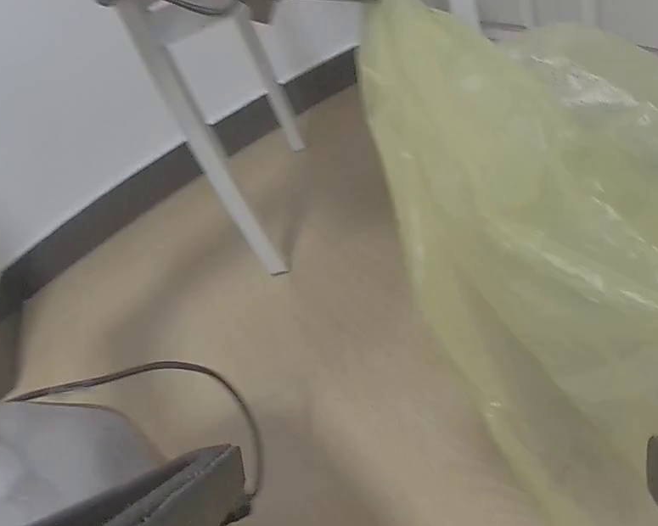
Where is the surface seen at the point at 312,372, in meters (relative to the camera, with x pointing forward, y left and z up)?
(0.514, 0.021, -0.127)

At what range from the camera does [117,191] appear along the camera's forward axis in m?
0.959

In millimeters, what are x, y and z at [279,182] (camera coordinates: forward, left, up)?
(861, 98, 155)

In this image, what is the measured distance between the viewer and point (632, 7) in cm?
42.3

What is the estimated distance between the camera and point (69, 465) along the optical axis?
0.215 metres

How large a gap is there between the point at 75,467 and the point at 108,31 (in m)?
0.897

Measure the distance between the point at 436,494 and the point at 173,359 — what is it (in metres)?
0.421

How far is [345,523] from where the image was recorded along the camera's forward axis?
37.6 centimetres

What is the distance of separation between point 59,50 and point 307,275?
691mm

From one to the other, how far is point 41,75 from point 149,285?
18.96 inches

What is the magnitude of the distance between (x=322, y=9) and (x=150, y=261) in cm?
68.8

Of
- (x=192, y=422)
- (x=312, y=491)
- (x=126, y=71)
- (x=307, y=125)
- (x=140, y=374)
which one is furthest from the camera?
(x=307, y=125)

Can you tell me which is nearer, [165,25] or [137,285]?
[165,25]

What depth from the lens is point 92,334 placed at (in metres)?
0.764

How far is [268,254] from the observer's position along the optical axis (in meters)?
0.636

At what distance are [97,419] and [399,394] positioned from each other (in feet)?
0.956

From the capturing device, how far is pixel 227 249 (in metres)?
0.767

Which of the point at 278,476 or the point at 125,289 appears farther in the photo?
the point at 125,289

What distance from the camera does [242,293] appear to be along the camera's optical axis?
666mm

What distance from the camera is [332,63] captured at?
1041 mm

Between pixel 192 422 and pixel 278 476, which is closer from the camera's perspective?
pixel 278 476

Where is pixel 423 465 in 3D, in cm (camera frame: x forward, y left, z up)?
(38.4, -8.1, -18.9)

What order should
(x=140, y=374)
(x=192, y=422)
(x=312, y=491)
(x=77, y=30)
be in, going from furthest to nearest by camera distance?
(x=77, y=30) > (x=140, y=374) > (x=192, y=422) > (x=312, y=491)
